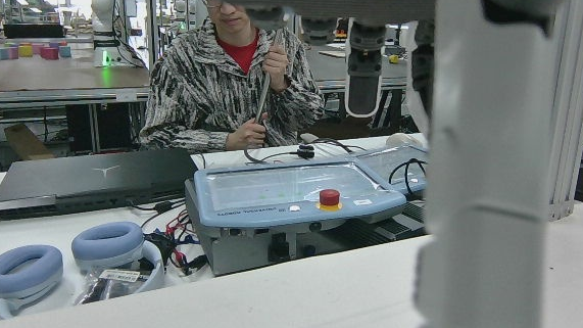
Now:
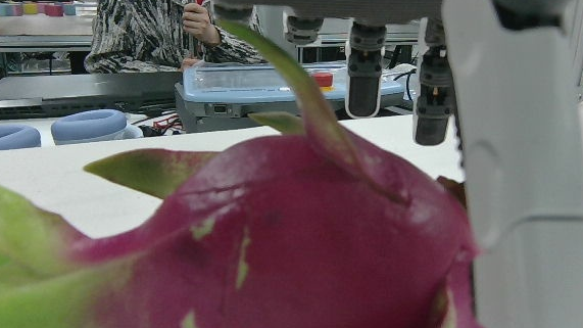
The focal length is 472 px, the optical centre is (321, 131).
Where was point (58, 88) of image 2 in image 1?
[70, 180]
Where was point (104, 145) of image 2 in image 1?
[135, 301]
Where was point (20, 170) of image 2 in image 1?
out of view
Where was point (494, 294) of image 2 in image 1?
out of view
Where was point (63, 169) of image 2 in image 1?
out of view
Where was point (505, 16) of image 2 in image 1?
on the gripper
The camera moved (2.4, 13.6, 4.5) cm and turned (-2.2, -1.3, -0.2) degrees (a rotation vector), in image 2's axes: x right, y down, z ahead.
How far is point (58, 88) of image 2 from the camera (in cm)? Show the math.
In image 1: (70, 180)
Lens distortion: small
Corrected for the turn = (70, 180) rotated by (2.2, 1.3, 0.2) degrees = (84, 160)
Shift in y = 160 - 88 = 72 px
Pixels from centre = 160 - 131 = 29 px
Depth = (focal length × move down - pixels from centre × move ahead) / shift = (472 × 13.6 - 29 × 4.5) / 72 = (6419.2 - 130.5) / 72 = 6288.7 / 72 = 87.3 cm
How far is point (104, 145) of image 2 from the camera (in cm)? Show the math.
In image 1: (135, 301)
Lens distortion: small
Corrected for the turn = (135, 301) rotated by (2.2, 1.3, 0.2) degrees = (149, 279)
Shift in y = 279 - 145 = 134 px
Pixels from centre = 279 - 131 = 148 px
Depth = (focal length × move down - pixels from centre × move ahead) / shift = (472 × 13.6 - 148 × 4.5) / 134 = (6419.2 - 666) / 134 = 5753.2 / 134 = 42.9 cm
